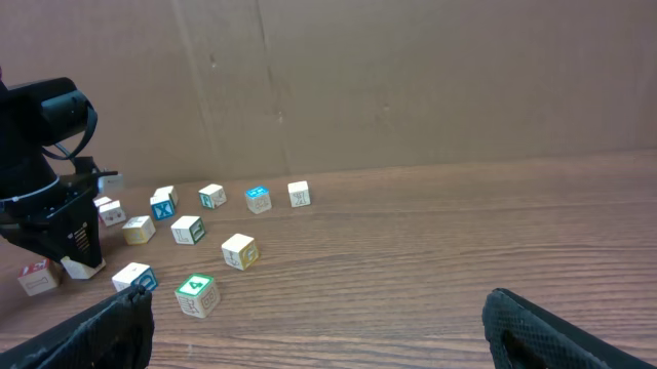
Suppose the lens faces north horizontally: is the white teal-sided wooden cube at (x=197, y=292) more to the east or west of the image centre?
west

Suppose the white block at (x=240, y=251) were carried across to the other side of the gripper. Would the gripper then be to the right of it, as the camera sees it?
no

